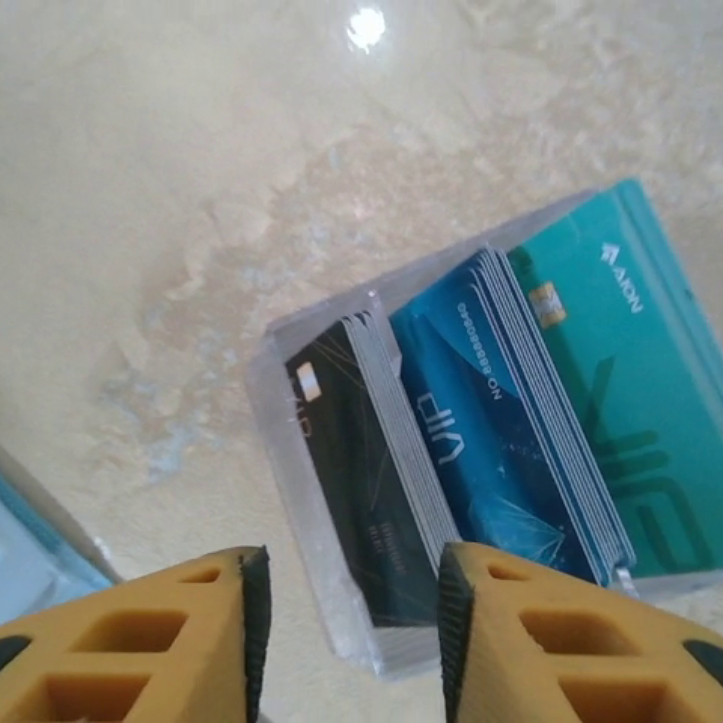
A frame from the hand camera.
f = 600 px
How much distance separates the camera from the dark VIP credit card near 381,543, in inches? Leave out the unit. 6.4
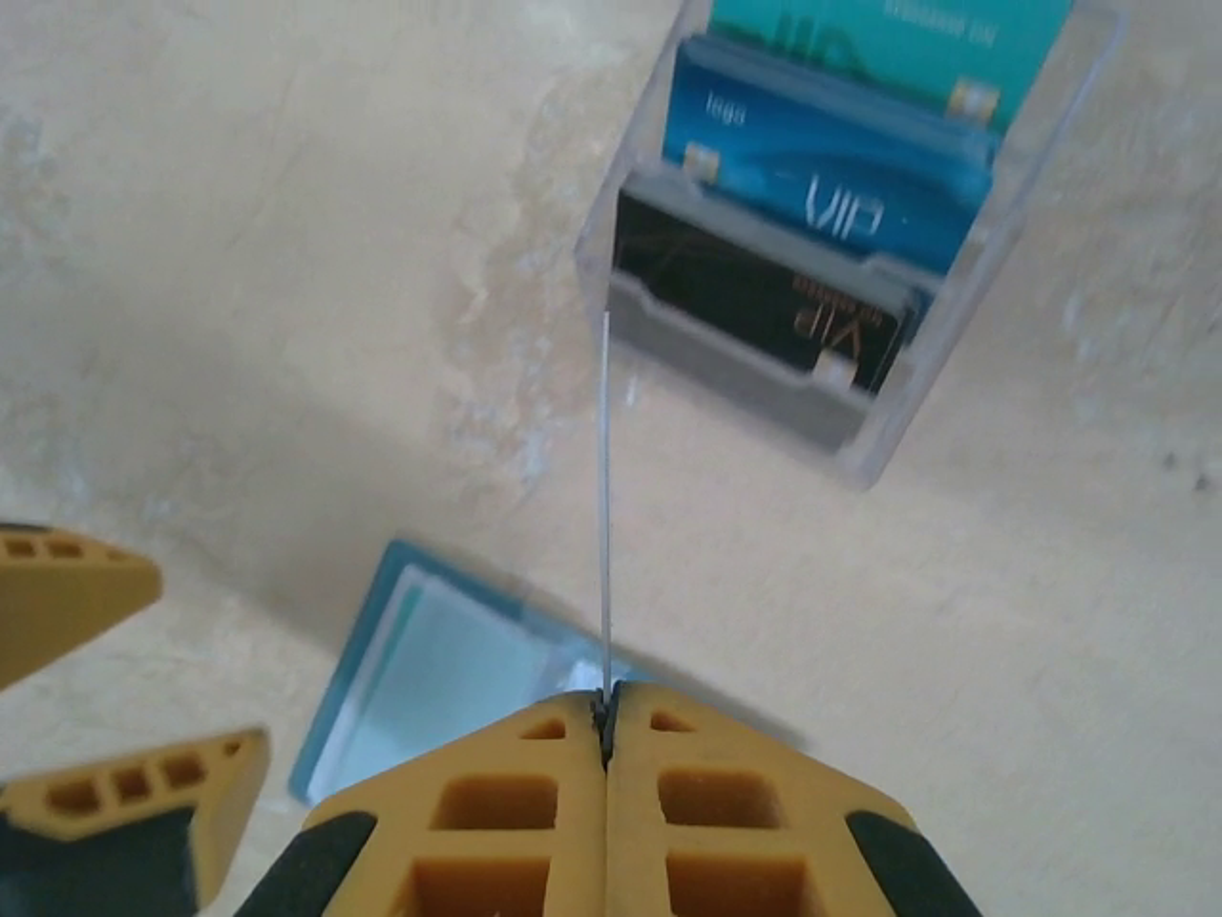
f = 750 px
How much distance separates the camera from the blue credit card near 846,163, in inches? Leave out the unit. 7.6
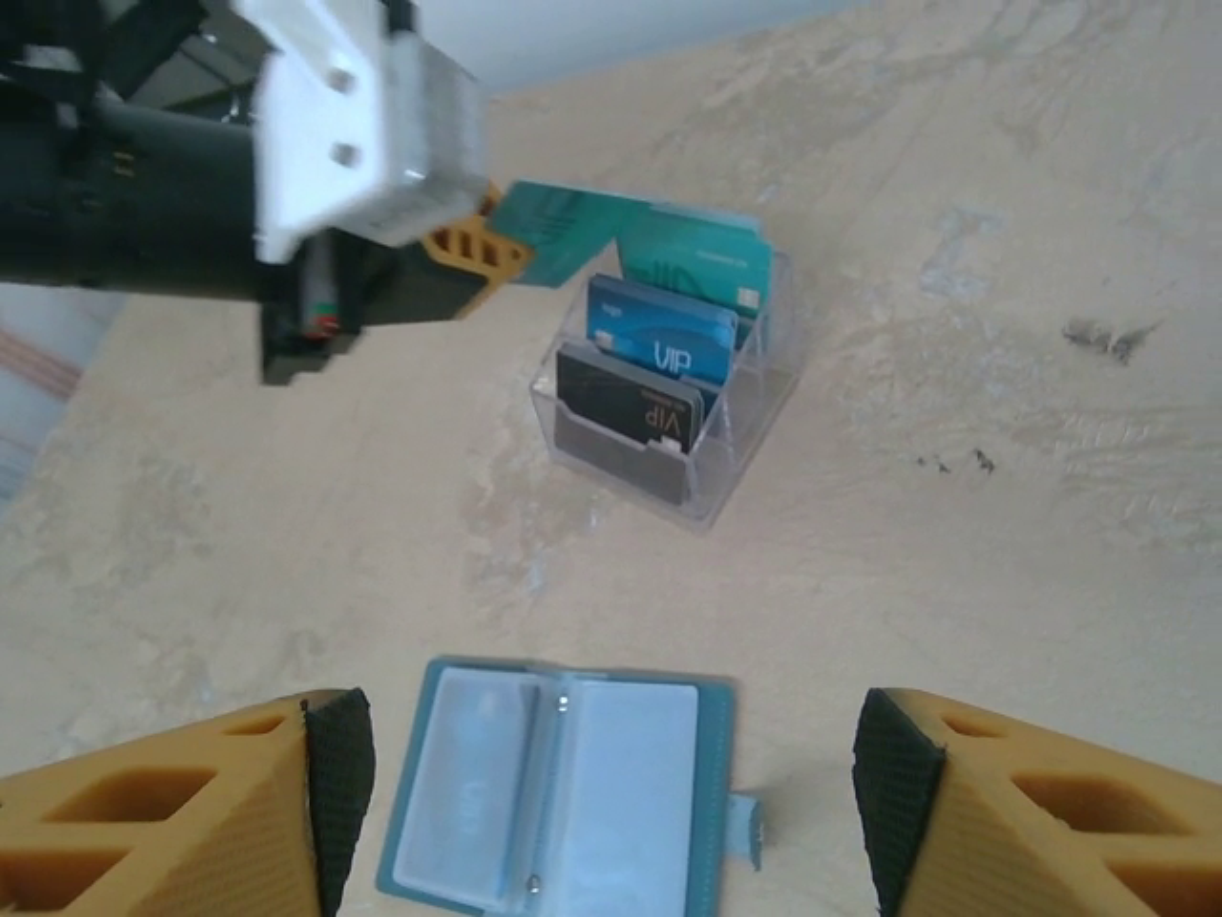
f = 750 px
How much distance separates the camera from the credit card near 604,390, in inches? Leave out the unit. 14.2
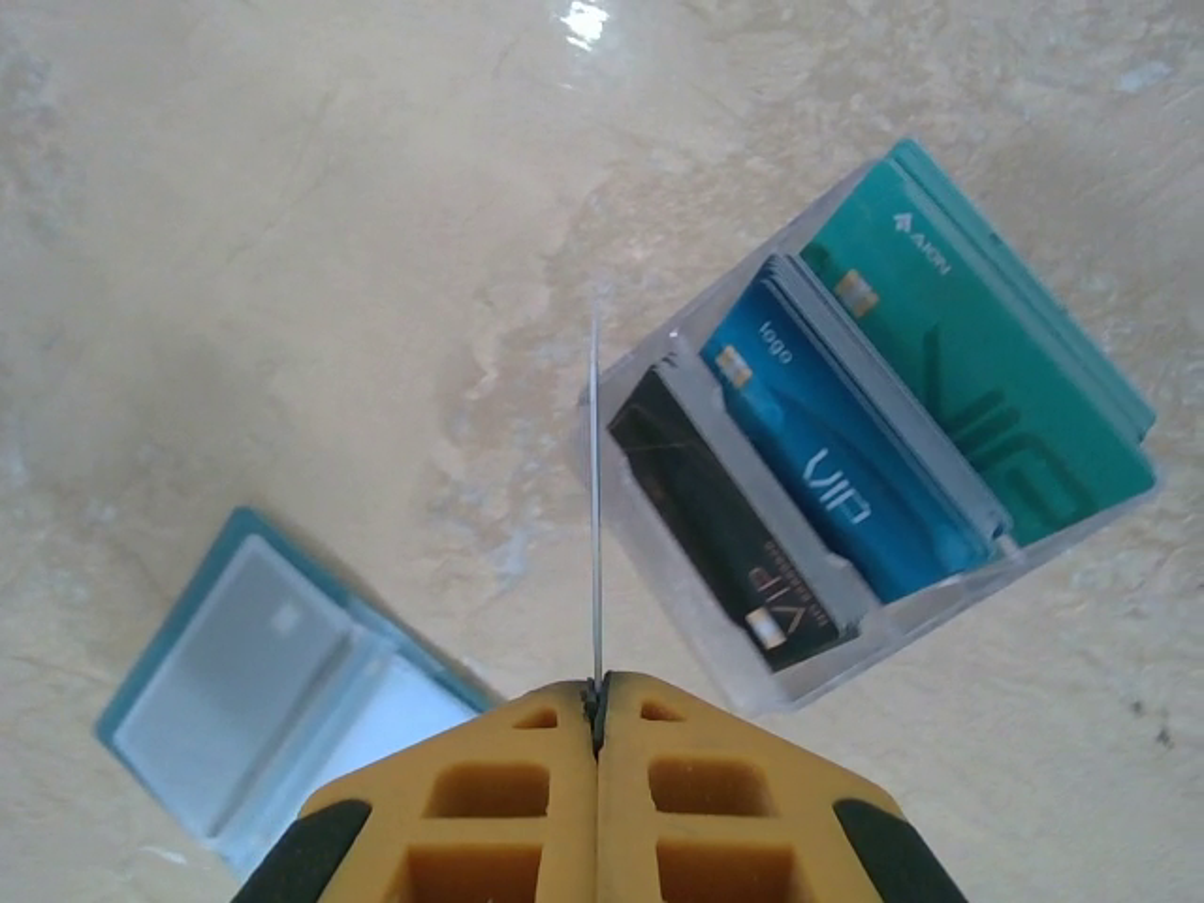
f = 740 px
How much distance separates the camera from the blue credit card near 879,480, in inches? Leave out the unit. 7.2
